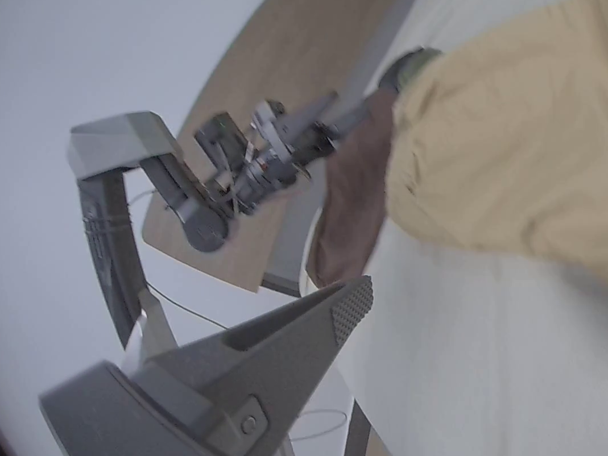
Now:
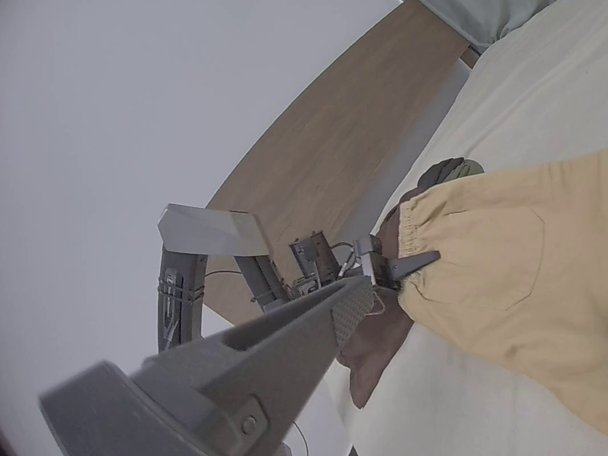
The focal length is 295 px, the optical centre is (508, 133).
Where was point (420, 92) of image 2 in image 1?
[374, 4]
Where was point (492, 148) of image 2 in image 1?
[453, 30]
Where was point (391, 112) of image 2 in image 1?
[344, 27]
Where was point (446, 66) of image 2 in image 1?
out of view
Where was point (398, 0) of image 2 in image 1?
out of view
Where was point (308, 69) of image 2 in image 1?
out of view
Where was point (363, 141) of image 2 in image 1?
[318, 60]
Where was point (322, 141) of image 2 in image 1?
[275, 67]
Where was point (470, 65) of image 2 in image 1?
out of view
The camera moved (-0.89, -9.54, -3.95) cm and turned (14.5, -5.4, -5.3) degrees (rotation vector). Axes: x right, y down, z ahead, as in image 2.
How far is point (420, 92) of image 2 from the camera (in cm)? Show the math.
Match in image 1: (374, 4)
Lens distortion: too large to triangulate
Estimated depth ≈ 123.6 cm
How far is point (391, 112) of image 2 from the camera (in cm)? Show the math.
Match in image 1: (344, 27)
Lens distortion: too large to triangulate
Estimated depth ≈ 112.5 cm
